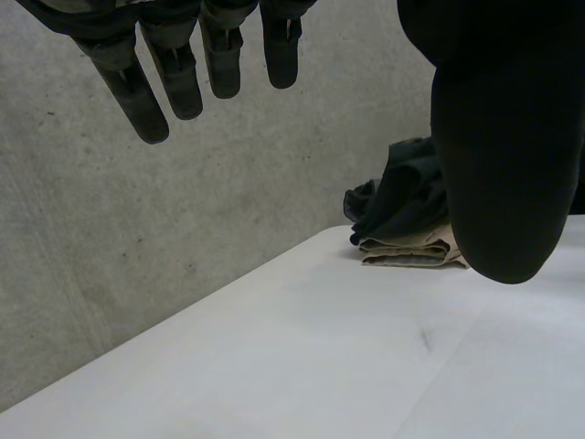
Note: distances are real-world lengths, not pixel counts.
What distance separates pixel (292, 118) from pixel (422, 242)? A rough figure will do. about 22 inches
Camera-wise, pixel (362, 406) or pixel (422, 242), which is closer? pixel (362, 406)
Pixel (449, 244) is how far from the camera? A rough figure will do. about 22 inches
